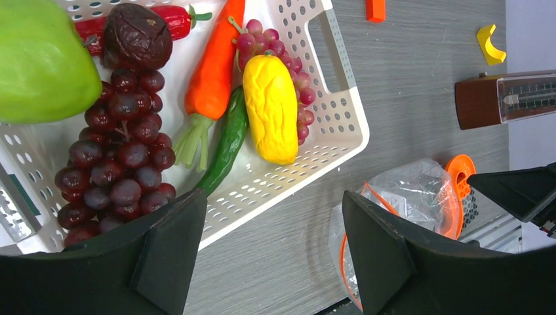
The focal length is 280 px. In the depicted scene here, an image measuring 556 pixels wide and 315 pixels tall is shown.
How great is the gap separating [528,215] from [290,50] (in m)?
0.321

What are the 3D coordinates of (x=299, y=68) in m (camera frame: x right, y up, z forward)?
(0.025, 0.101, 0.320)

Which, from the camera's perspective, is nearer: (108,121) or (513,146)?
(108,121)

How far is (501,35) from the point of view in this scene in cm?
61.2

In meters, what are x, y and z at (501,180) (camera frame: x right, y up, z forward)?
(0.267, -0.027, 0.334)

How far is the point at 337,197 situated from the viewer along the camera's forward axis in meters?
0.398

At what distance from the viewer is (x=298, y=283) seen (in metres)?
0.371

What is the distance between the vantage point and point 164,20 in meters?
0.231

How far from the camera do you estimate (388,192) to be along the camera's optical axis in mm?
424

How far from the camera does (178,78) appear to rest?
28.5 centimetres

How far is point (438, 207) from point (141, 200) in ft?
1.529

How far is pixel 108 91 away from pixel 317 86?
0.688 feet

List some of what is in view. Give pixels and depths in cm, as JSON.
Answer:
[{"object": "food", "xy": [270, 108], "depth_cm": 26.6}, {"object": "basket", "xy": [341, 125], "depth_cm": 32.3}]

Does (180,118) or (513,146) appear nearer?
(180,118)

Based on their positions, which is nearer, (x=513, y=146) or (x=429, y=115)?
(x=429, y=115)

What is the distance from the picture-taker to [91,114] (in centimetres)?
21.4

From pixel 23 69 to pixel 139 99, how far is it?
8.3cm

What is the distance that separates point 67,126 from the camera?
0.793ft
